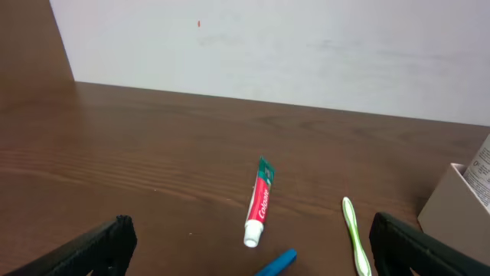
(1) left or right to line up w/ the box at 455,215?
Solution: right
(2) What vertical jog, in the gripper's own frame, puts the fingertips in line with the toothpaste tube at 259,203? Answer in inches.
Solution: 5.2 in down
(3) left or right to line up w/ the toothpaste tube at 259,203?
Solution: right
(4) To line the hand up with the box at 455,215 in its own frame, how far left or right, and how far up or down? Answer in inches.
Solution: 8.4 in right, 4.2 in down
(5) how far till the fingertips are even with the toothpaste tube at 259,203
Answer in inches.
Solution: about 6.6 in
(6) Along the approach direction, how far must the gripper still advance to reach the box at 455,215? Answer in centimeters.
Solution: about 12.1 cm
